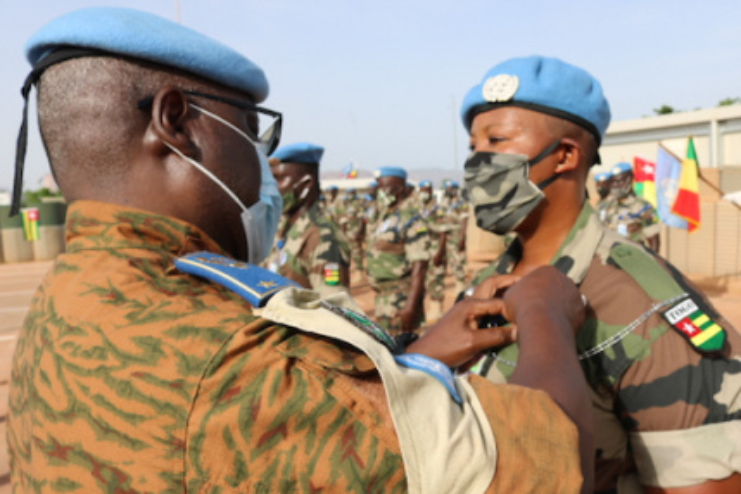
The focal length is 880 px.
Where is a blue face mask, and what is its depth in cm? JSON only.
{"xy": [259, 209], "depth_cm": 80.8}
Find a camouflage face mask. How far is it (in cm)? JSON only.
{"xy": [503, 189], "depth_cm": 103.2}
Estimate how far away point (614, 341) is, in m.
0.866
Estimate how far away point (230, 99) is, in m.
0.753
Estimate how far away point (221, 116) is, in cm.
75.0
